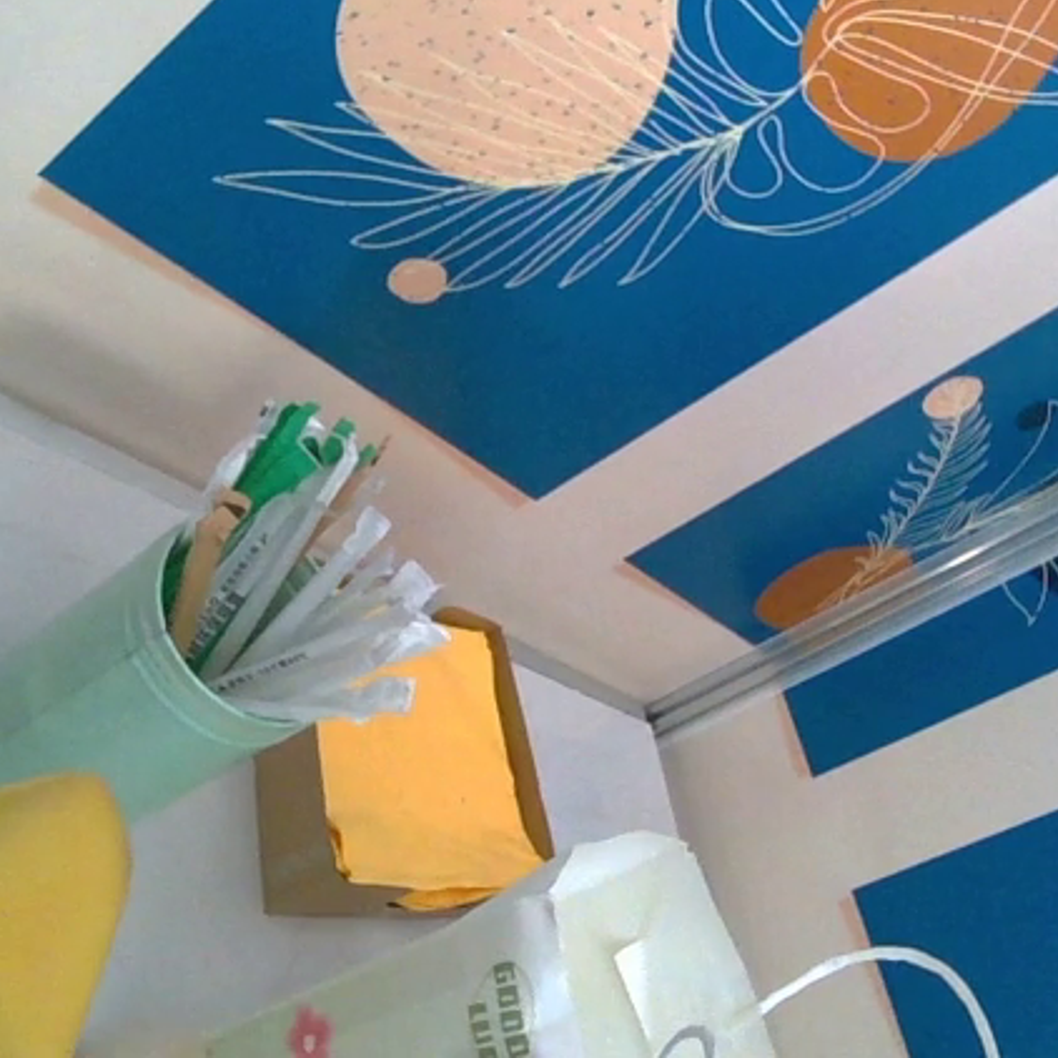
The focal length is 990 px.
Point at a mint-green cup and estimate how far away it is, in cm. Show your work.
Position in the image: (99, 695)
Opposite edges: (40, 633), (156, 809)
Size in the image = √((156 − 40)² + (809 − 633)²) = 211 px
True size ≈ 9.3 cm
Depth = focal length × true size ÷ size in the image = 990 × 9.3 ÷ 211 = 43.6 cm
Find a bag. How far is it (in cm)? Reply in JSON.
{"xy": [605, 958], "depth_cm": 33.2}
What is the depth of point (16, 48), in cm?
45.5
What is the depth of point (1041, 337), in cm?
76.2
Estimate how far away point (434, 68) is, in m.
0.504
